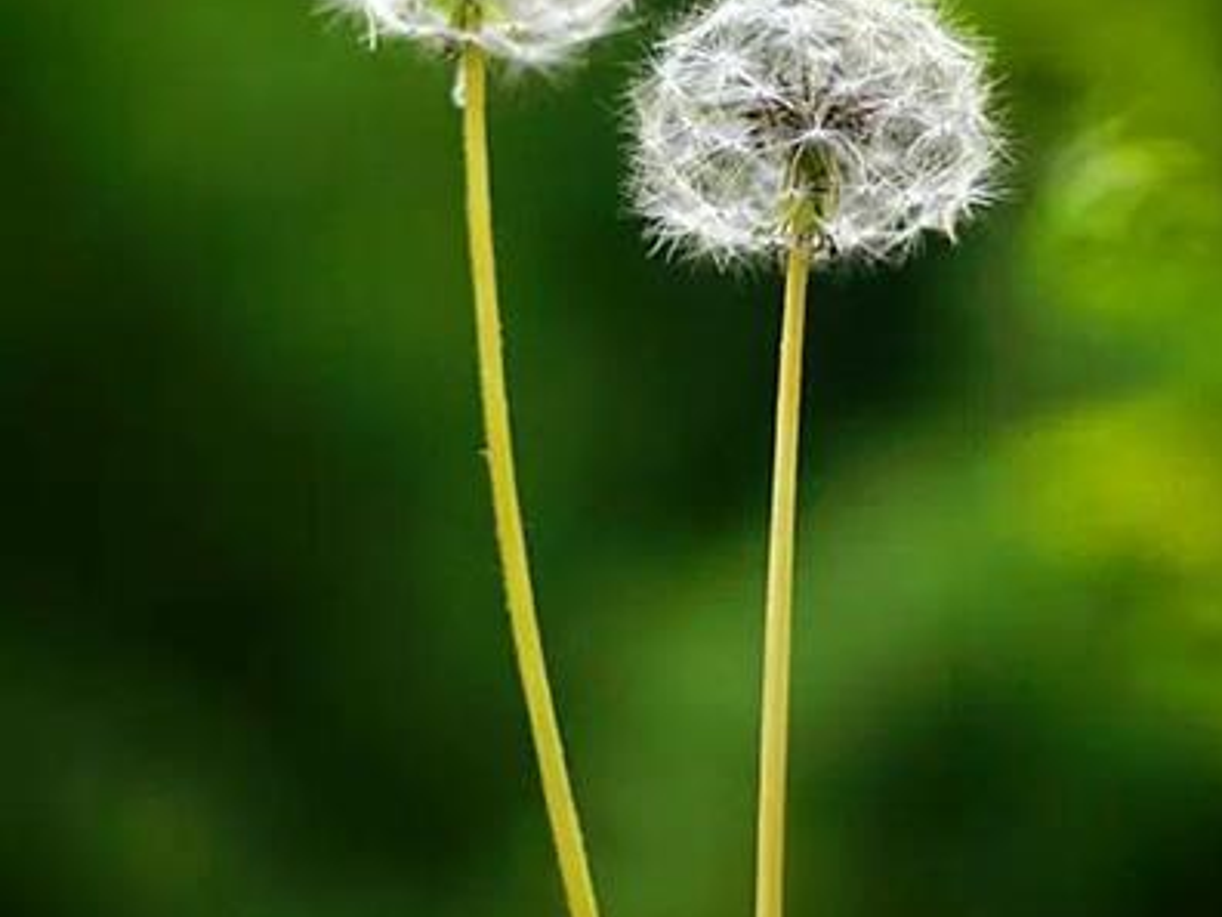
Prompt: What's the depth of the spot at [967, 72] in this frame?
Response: 54.3 cm

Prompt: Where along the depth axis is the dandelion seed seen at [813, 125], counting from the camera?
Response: 52.4 cm

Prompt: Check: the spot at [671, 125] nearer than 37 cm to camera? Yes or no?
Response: no

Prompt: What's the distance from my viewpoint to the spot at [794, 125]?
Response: 52.7 cm

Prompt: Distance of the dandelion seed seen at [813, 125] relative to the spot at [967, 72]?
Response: 2.8 cm

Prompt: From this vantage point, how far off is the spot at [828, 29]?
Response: 53.1 cm

